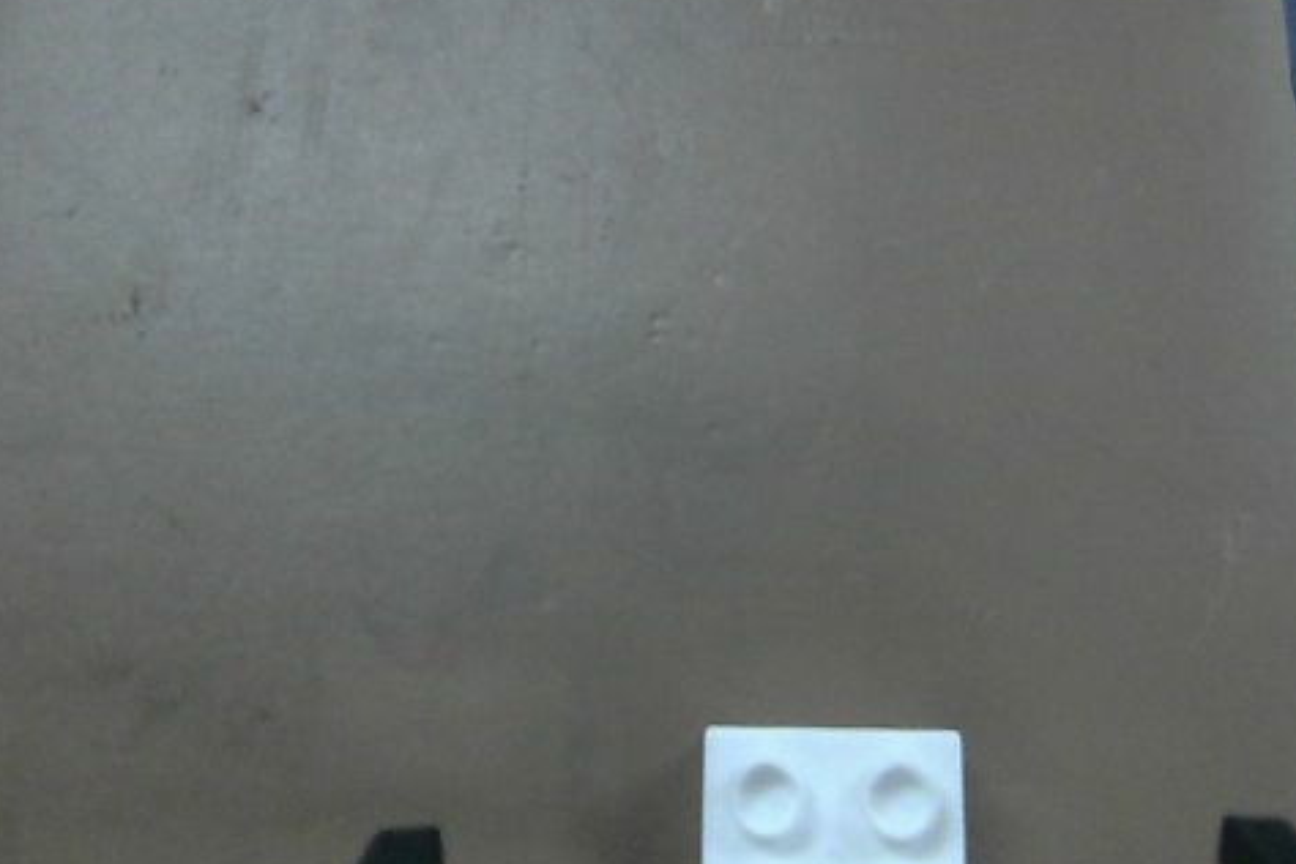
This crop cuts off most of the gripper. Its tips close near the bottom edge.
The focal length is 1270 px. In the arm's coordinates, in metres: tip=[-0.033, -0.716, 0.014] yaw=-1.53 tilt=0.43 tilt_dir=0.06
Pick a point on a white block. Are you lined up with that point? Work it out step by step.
White block: at (829, 827)
Going straight down, the gripper lands at: (823, 854)
Error right in the picture ≈ 0.001 m
Error up in the picture ≈ 0.003 m
Picture right, in the arm's axes = (cos(yaw), sin(yaw)) = (cos(-1.53), sin(-1.53)) = (0.041, -0.999)
Picture up, in the arm's axes = (-sin(yaw), cos(yaw)) = (0.999, 0.041)
Move = error right × picture right + error up × picture up = 0.001 × (0.041, -0.999) + 0.003 × (0.999, 0.041) = (0.003, -0.001) m
Target = tip + move = (-0.033, -0.716) + (0.003, -0.001) = (-0.030, -0.717) m
Length of the move = √(0.003² + (-0.001)²) = 0.003 m
Lined up (within 0.02 m)? 0.003 < 0.02, so yes
